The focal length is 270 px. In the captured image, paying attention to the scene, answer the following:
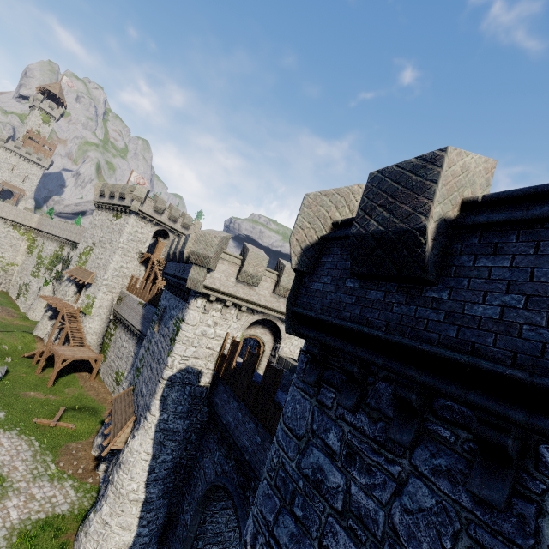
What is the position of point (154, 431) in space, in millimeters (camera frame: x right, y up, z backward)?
(-6185, -8091, -14188)

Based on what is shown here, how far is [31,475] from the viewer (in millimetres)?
16812

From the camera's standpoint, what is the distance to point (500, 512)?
2.67 metres

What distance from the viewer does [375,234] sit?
417 centimetres

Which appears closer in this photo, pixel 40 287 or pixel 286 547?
pixel 286 547

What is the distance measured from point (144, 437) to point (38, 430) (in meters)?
13.6

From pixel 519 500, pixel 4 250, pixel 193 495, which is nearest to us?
pixel 519 500

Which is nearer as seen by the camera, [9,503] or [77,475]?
[9,503]

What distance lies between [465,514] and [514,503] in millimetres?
530

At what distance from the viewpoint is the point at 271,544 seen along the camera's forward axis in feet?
16.4

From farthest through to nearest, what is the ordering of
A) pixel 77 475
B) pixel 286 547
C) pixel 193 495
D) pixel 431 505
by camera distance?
1. pixel 77 475
2. pixel 193 495
3. pixel 286 547
4. pixel 431 505

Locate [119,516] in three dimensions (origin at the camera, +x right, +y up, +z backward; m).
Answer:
(-7.47, -11.70, -13.25)

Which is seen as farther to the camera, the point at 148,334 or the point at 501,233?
the point at 148,334

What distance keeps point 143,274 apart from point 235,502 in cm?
3302

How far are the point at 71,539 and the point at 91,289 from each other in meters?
26.9

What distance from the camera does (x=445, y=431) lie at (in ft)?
11.2

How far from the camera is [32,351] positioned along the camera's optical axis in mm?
33000

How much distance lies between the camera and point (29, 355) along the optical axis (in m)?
31.1

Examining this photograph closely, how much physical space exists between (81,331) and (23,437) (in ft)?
47.6

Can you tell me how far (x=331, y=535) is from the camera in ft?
13.6

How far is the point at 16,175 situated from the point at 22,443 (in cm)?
8792

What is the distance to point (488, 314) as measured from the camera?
3045mm

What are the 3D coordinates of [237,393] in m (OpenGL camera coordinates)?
(-1.73, -5.51, -12.73)
